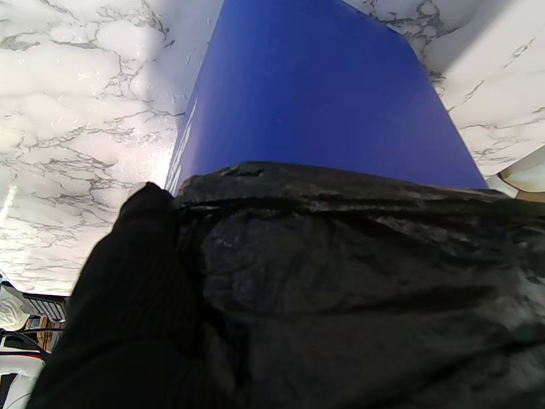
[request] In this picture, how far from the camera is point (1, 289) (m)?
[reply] 1.963 m.
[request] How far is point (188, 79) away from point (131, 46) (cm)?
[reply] 5.0 cm.
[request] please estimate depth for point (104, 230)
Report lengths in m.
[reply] 0.499 m.
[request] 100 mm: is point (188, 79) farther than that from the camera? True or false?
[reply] True.
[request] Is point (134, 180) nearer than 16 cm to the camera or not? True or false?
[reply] False.
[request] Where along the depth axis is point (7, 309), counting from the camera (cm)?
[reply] 195.0 cm.
